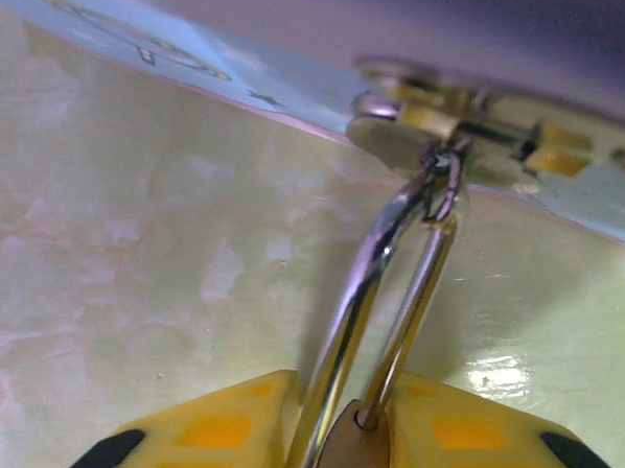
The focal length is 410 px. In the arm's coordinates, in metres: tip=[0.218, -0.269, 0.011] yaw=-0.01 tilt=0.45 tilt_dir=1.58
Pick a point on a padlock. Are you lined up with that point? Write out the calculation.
Padlock: pixel (353, 459)
Going straight down, the gripper lands at: (339, 365)
Offset right in the picture ≈ 0.003 m
Offset up in the picture ≈ -0.008 m
Picture right, in the arm's axes = (cos(yaw), sin(yaw)) = (cos(-0.01), sin(-0.01)) = (1.000, -0.010)
Picture up, in the arm's axes = (-sin(yaw), cos(yaw)) = (0.010, 1.000)
Move = offset right × picture right + offset up × picture up = 0.003 × (1.000, -0.010) + (-0.008) × (0.010, 1.000) = (0.003, -0.008) m
Target = tip + move = (0.218, -0.269) + (0.003, -0.008) = (0.221, -0.277) m
Length of the move = √(0.003² + (-0.008)²) = 0.009 m
Lined up (within 0.02 m)? 0.009 < 0.02, so yes
